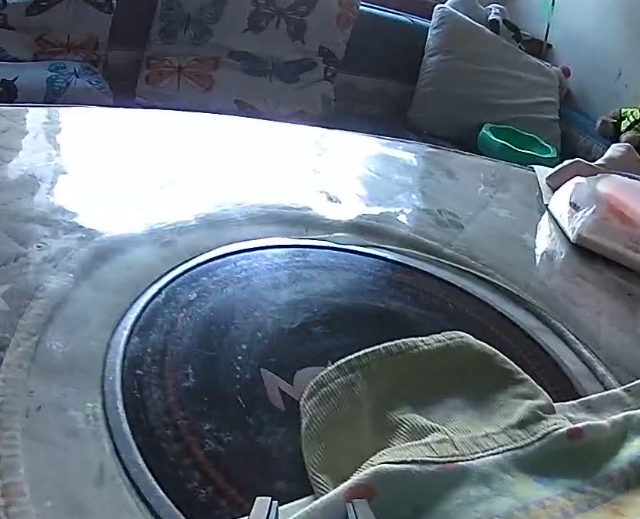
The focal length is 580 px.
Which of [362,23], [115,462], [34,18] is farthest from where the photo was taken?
[362,23]

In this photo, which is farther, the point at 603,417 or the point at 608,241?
the point at 608,241

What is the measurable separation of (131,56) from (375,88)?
2.652ft

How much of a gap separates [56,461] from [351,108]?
1.84m

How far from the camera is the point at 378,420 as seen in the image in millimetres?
213

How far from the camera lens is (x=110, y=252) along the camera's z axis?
28.7 centimetres

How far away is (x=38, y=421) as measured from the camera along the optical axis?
0.602ft

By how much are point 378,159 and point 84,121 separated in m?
0.26

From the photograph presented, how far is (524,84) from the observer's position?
6.524 ft

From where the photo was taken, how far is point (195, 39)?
1.62 m

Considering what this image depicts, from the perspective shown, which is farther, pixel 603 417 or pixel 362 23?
pixel 362 23

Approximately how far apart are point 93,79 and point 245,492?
1.56 m

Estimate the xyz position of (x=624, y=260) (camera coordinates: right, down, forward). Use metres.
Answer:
(0.264, -0.009, 0.456)

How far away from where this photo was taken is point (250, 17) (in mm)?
1646

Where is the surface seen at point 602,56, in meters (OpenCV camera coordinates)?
(1.171, -0.913, 2.141)

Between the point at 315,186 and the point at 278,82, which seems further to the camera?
the point at 278,82

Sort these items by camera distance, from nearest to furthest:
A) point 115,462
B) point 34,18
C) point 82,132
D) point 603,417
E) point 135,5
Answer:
1. point 115,462
2. point 603,417
3. point 82,132
4. point 34,18
5. point 135,5

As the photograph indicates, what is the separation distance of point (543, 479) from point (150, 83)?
162.6 cm

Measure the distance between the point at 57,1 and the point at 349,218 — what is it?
4.901ft

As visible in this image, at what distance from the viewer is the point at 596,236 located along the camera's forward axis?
0.46 meters

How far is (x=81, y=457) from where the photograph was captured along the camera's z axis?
0.18 m

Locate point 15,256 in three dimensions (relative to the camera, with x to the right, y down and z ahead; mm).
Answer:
(-153, -7, 264)

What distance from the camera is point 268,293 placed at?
289mm
